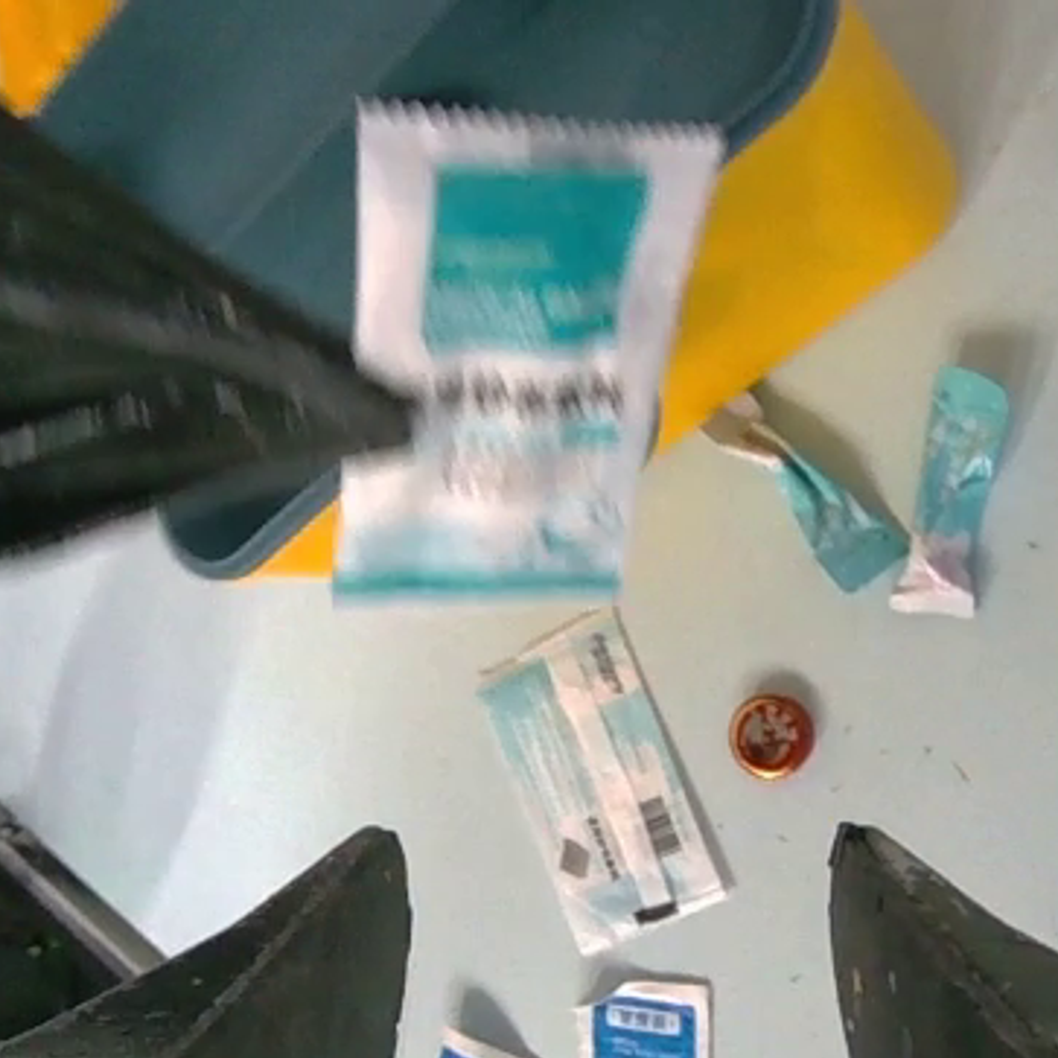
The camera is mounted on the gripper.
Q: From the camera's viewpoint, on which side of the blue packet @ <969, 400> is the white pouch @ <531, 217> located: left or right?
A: Left.
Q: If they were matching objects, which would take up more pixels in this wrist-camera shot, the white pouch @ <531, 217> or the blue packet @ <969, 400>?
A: The white pouch.
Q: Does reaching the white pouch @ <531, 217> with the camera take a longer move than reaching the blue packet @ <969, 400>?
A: No.
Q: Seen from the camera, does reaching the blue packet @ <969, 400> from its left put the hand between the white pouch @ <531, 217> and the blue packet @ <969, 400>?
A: Yes.
